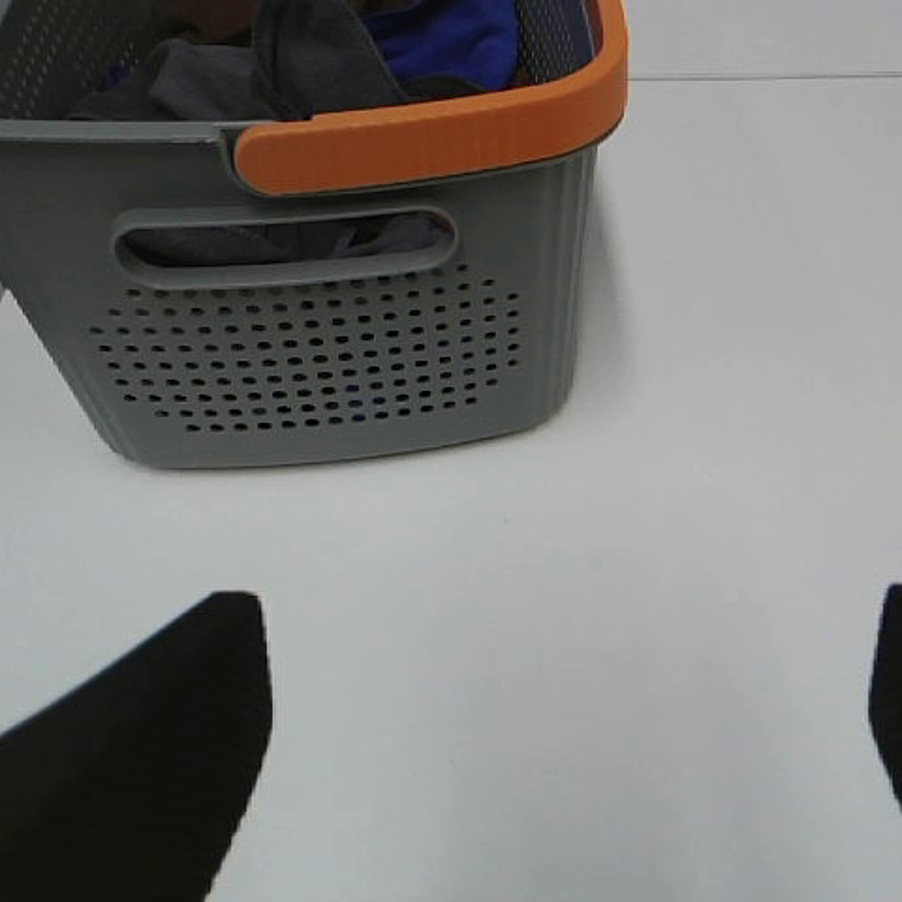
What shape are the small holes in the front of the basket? Round or oval
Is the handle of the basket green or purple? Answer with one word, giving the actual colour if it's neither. Orange
How far must the end effector travel sideways and vertically to aim directly at the spot at pixel <170, 85>, in meters? Answer in a sentence. Shift it 0.194 m left and 0.058 m up.
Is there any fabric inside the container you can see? Yes, there is fabric inside it.
Would a 0.2 m advance of the TCP along its approach vector fall short of the spot at pixel <170, 85>? Yes
The gripper must shift which way to line up with the grey basket at pixel <350, 359>, left or right? Tell me briefly. Left, I think.
